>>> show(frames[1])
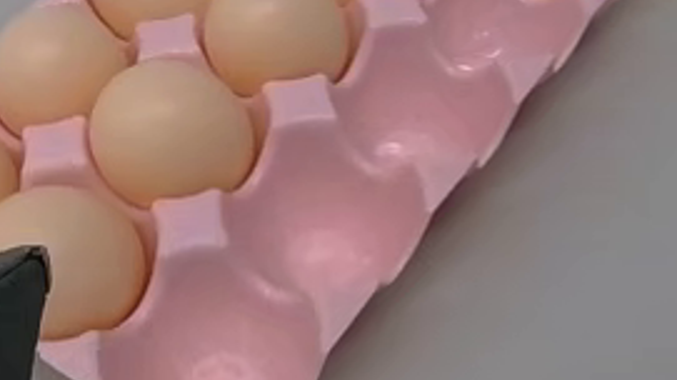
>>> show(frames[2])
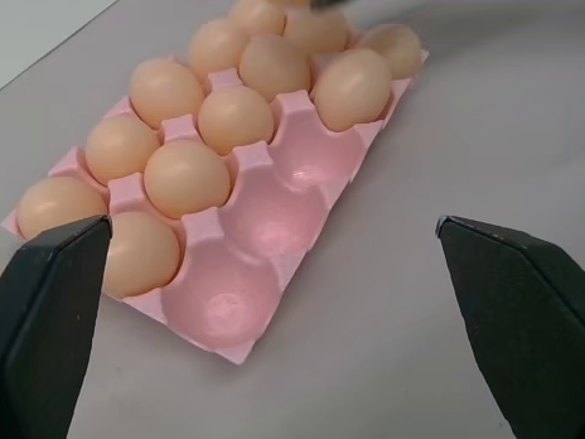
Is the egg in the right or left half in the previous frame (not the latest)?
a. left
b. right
a
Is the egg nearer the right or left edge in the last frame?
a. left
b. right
a
